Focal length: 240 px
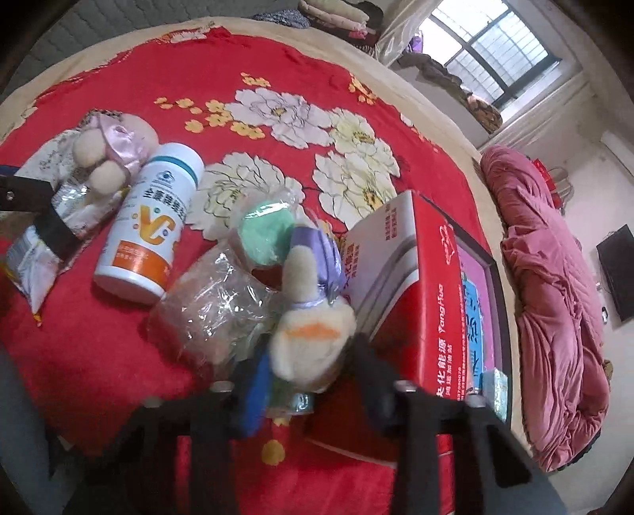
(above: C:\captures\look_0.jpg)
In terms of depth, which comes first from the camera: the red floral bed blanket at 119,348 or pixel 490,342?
the red floral bed blanket at 119,348

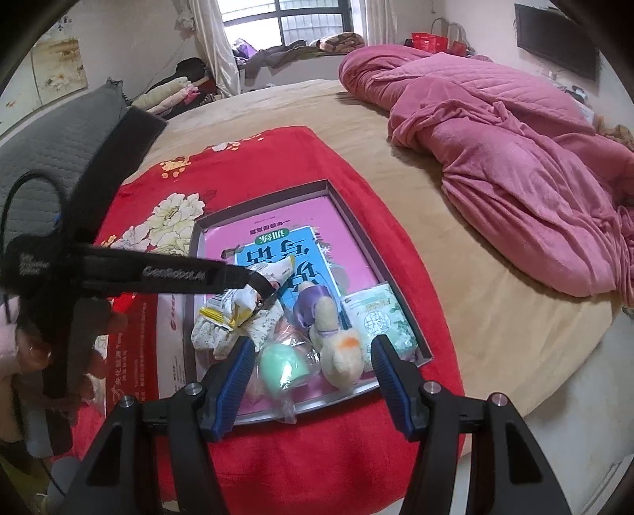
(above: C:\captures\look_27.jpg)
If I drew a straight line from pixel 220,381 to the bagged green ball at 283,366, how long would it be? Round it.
4 inches

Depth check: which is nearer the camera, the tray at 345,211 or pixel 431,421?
pixel 431,421

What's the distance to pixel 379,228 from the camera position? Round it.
12 inches

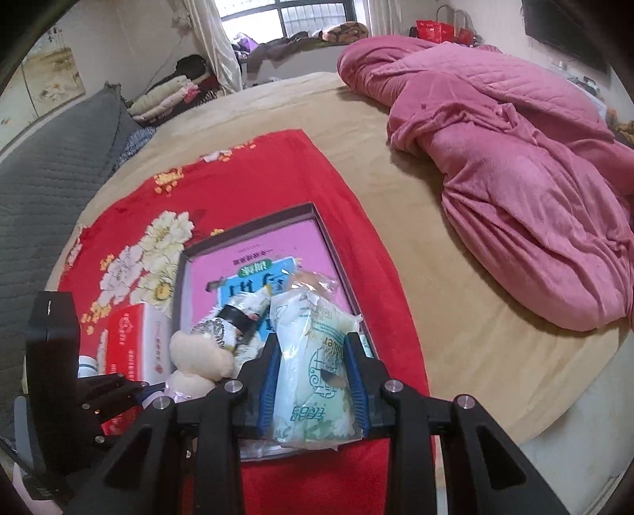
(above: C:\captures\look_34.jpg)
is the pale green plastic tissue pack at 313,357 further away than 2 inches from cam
yes

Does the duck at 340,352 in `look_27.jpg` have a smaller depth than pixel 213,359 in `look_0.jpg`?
no

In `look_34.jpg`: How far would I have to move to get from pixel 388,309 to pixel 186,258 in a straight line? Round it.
12 inches

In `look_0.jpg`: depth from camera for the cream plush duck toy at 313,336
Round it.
4 inches

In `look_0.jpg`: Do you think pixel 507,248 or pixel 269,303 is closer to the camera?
pixel 269,303

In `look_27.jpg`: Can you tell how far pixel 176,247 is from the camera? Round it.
14 inches

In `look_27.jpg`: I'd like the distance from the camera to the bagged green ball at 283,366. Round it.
7 inches

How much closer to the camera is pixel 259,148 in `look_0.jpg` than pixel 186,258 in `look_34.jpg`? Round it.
5 inches

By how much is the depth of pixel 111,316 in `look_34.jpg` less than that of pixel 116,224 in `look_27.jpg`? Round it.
9 inches

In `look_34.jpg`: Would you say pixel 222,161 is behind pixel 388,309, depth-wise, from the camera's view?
yes

